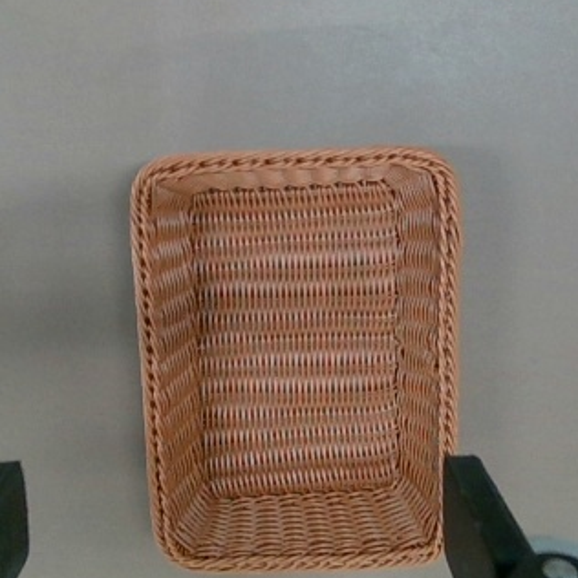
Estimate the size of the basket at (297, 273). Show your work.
True size ≈ 33.0 cm
Edges: (293, 152), (302, 567)
Size in the image = √((302 − 293)² + (567 − 152)²) = 415 px
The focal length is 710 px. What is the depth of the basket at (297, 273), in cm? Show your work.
Distance from the camera = focal length × true size ÷ size in the image = 710 × 33.0 ÷ 415 = 56.5 cm
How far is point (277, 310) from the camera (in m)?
0.592
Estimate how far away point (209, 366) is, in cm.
59.9
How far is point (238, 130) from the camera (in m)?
0.573
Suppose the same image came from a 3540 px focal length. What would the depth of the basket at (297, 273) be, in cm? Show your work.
Distance from the camera = focal length × true size ÷ size in the image = 3540 × 33.0 ÷ 415 = 281.5 cm
